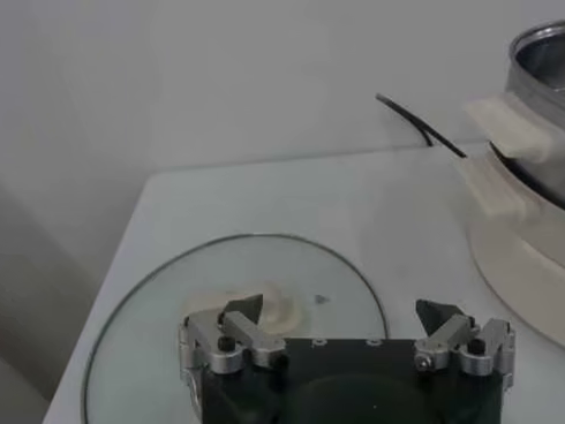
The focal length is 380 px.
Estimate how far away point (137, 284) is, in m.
0.422
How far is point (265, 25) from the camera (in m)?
0.484
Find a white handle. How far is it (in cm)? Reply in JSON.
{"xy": [524, 136], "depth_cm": 26.9}
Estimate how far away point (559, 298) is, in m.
0.322
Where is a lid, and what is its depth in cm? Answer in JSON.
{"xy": [135, 391], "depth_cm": 33.0}
